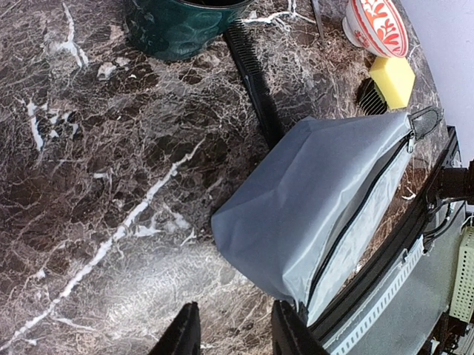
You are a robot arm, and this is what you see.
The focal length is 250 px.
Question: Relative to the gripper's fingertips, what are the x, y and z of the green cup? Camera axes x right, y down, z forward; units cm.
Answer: -3.9, -14.7, 4.6

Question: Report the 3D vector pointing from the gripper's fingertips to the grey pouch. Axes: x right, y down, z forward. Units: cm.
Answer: 3.6, -2.6, 5.0

